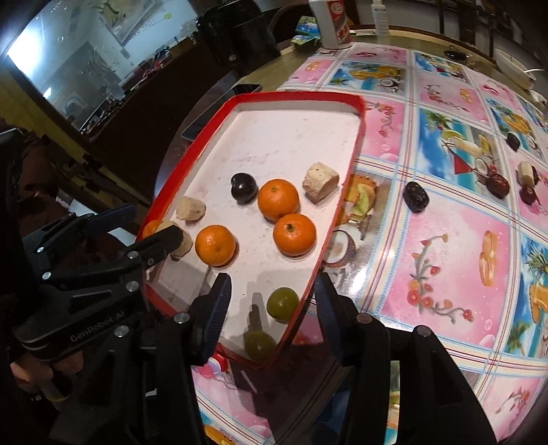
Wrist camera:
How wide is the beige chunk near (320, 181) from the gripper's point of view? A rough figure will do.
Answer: 3 cm
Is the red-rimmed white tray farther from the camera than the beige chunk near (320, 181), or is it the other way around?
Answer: The red-rimmed white tray
